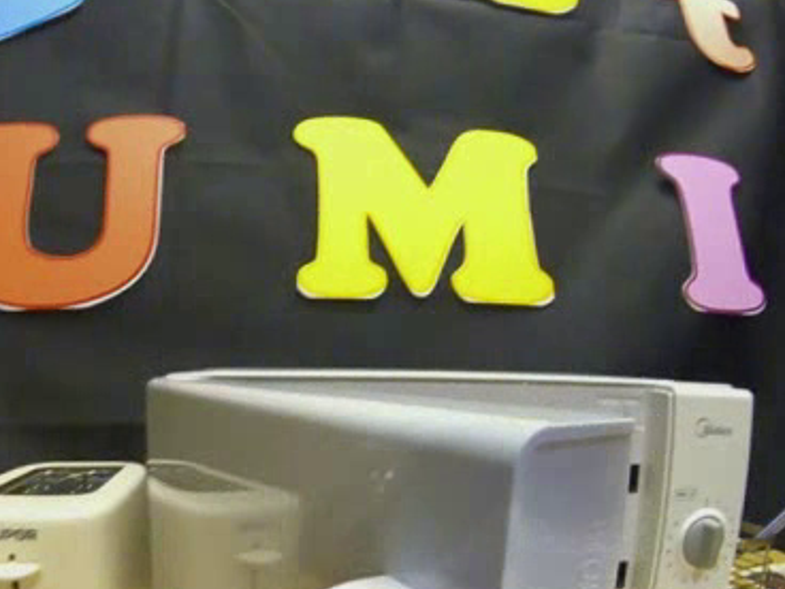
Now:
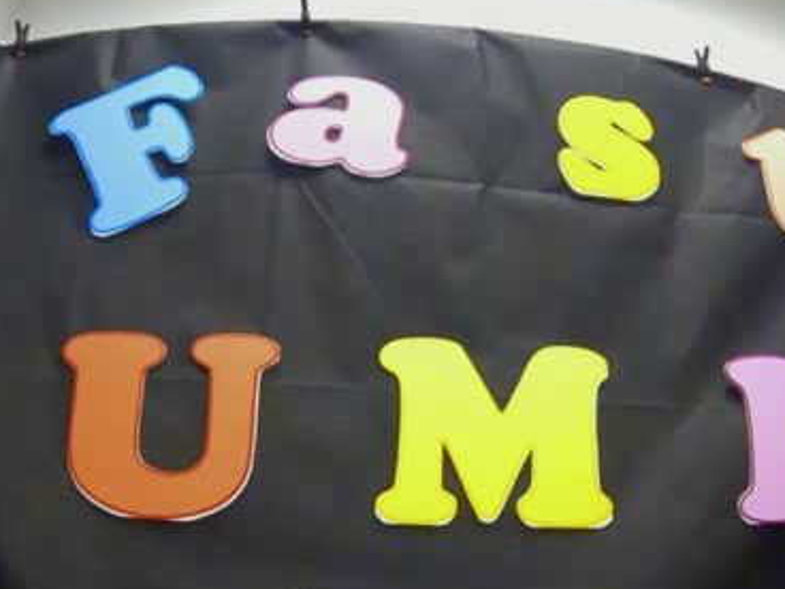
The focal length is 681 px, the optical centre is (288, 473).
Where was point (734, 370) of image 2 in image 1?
[667, 164]
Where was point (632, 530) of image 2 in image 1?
[575, 309]
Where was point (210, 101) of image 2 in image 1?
out of view
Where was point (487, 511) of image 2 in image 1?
[420, 284]
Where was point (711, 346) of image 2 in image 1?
[640, 144]
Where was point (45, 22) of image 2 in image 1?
out of view
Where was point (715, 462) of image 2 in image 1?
[655, 247]
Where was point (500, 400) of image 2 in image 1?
[426, 176]
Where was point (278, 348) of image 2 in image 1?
[183, 126]
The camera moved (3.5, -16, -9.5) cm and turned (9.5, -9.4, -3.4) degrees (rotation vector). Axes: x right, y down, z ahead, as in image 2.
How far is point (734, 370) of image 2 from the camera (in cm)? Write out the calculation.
In image 1: (667, 164)
Lens distortion: too large to triangulate
Depth by eye ≈ 84.1 cm
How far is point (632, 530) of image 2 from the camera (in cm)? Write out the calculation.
In image 1: (575, 309)
Lens distortion: too large to triangulate
Depth by eye ≈ 86.0 cm
